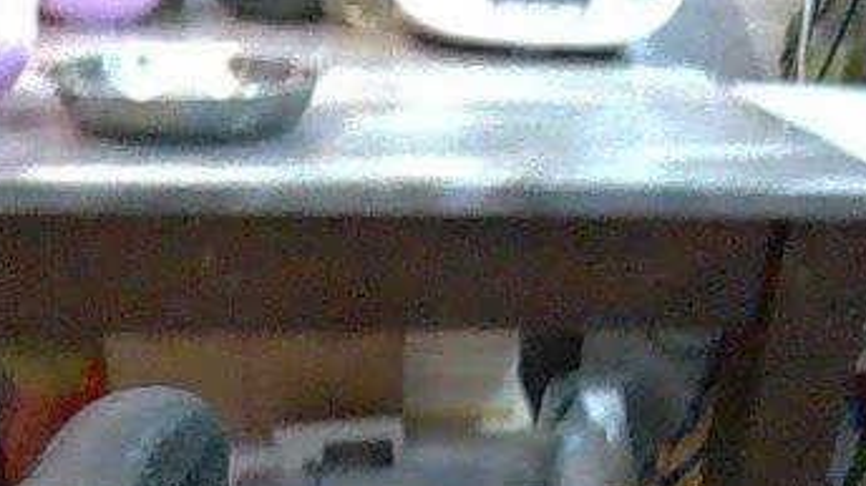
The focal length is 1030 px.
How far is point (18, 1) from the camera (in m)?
0.593
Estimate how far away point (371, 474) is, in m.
1.072
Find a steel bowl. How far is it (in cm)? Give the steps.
Position in the image: (217, 101)
Edges: (59, 93), (313, 93)
Span in the image = 313 − 59 = 254 px
Actual span ≈ 13.2 cm
Depth = focal length × actual span ÷ span in the image = 1030 × 13.2 ÷ 254 = 53.5 cm
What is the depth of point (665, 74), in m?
0.834
